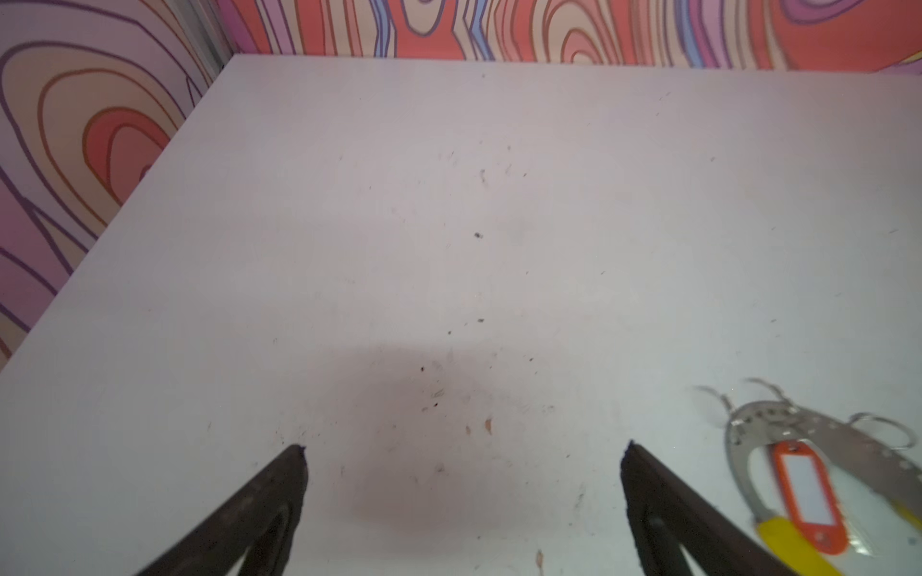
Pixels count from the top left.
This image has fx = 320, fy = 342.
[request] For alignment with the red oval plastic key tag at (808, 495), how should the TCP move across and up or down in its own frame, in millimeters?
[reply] Move the gripper 190 mm to the right and 89 mm down.
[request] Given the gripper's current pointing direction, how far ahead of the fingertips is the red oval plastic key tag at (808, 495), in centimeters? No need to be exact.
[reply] 5 cm along the approach axis.
